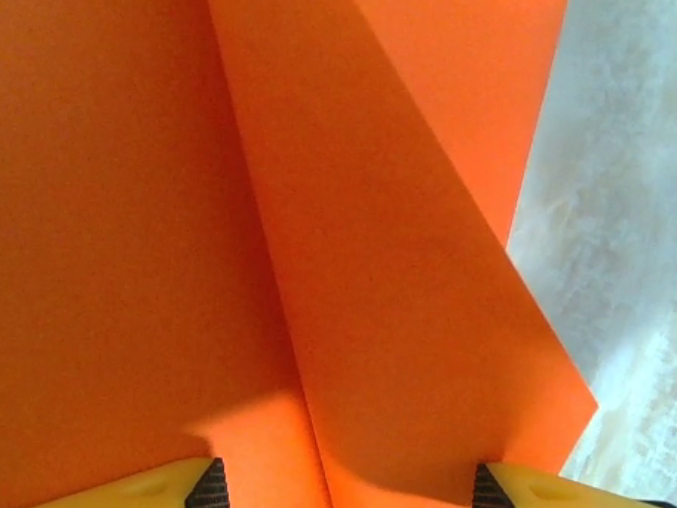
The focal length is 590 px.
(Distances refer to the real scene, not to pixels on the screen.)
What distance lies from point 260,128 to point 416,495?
2.59 inches

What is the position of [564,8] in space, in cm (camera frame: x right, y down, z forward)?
(5.0, -5.4, 12.9)

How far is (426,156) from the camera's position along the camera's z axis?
0.272 ft

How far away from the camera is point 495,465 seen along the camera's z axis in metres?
0.086

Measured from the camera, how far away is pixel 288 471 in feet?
0.338

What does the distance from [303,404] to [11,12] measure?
0.071m

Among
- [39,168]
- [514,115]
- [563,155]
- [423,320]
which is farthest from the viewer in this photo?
[563,155]

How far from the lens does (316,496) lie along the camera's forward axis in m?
0.109

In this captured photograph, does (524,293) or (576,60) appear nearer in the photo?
(524,293)

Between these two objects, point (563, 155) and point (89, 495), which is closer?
point (89, 495)

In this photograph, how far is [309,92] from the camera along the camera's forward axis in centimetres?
7.7

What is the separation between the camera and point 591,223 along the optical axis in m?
0.169

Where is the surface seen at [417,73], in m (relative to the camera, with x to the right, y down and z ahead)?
(0.013, -0.030, 0.099)

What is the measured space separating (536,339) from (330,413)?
0.035 metres

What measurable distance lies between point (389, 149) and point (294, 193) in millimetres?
14

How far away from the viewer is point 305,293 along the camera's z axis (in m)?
0.087

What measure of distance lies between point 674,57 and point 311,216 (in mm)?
158

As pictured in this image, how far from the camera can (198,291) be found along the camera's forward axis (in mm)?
82

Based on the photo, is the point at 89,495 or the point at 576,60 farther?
the point at 576,60

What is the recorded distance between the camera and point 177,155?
75 millimetres

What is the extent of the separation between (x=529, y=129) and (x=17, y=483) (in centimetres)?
11.5

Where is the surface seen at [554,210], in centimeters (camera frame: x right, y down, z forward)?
(5.6, -1.1, 15.1)

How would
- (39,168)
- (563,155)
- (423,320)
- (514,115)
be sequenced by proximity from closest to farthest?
(39,168) → (423,320) → (514,115) → (563,155)
